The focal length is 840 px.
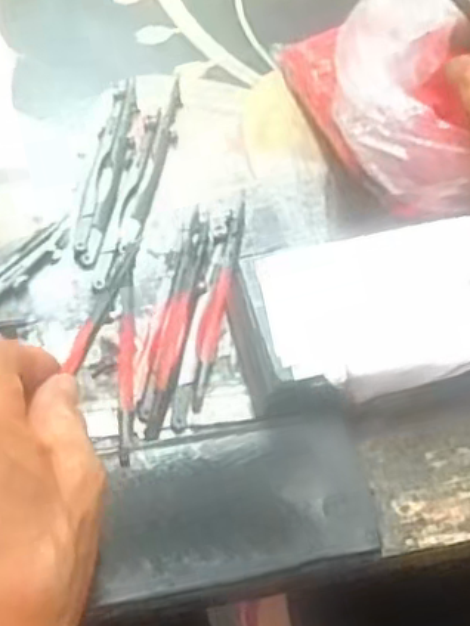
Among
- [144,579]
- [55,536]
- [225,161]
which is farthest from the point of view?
[225,161]

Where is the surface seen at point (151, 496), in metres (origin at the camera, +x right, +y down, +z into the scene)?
(-0.032, 0.071, 0.323)

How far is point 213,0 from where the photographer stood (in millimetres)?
468

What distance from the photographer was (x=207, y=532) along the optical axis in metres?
0.32

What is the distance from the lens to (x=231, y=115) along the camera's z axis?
16.97 inches

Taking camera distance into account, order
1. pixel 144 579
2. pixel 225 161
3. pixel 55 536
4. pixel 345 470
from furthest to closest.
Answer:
pixel 225 161, pixel 345 470, pixel 144 579, pixel 55 536

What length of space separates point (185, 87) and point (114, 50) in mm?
46

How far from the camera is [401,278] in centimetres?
34.3

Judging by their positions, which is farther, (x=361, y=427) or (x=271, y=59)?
(x=271, y=59)

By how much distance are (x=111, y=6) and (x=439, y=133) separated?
0.21m

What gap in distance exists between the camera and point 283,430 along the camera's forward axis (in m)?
0.34

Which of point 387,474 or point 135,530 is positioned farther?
point 387,474

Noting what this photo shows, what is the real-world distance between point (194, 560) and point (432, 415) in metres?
0.12

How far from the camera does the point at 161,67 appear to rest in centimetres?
44.0

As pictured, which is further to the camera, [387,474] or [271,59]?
[271,59]

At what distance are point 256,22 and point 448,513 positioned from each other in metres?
0.28

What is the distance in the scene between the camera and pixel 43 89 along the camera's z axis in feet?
1.40

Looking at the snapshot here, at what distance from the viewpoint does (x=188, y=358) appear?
0.36 meters

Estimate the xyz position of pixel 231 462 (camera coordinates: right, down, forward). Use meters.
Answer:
(-0.002, 0.059, 0.335)

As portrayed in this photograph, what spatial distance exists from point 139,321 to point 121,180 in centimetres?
7.7

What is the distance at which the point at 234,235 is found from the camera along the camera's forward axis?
39.1cm

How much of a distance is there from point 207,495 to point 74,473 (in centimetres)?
8.0

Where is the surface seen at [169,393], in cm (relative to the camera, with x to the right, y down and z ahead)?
(-2.8, 3.4, 35.1)
